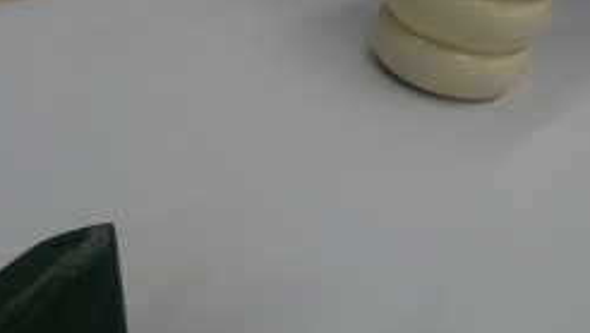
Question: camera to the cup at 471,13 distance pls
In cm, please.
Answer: 28.0 cm

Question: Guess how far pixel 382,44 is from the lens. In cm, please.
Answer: 32.2 cm

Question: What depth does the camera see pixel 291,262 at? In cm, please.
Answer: 20.9 cm

